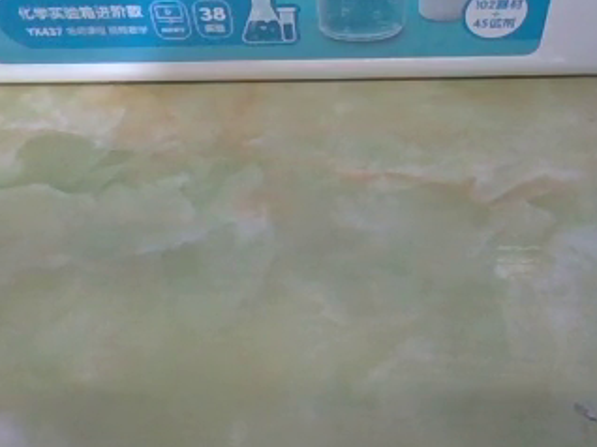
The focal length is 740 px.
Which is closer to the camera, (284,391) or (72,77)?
(284,391)

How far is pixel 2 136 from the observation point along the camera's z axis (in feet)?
0.825

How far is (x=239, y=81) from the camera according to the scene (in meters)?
0.263

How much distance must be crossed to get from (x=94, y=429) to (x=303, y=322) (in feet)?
0.190

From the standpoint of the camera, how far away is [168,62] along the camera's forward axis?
251mm

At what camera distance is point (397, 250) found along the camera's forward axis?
0.676ft

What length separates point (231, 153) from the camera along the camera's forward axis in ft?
0.781

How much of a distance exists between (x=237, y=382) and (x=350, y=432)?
31 millimetres

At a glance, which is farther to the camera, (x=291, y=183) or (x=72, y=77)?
(x=72, y=77)

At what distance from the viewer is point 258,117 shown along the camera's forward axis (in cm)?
25.0

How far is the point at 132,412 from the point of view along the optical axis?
17.7cm

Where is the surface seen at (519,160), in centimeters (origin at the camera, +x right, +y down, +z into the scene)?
(6.8, -1.9, 22.8)

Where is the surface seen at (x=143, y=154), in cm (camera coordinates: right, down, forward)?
(-5.0, -2.2, 24.0)

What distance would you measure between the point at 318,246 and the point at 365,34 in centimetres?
7.3

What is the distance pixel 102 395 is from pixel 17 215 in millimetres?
74

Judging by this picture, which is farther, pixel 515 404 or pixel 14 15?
pixel 14 15

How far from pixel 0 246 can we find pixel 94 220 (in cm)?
2.8

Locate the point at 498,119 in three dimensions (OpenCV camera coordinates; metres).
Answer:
(0.065, -0.034, 0.241)

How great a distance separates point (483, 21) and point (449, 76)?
0.024 metres

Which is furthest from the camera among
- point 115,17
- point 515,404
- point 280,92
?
point 280,92

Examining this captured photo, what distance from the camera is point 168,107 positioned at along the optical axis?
0.256m

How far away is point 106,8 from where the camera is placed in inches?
9.23

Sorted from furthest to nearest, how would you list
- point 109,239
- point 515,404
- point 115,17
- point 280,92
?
point 280,92
point 115,17
point 109,239
point 515,404
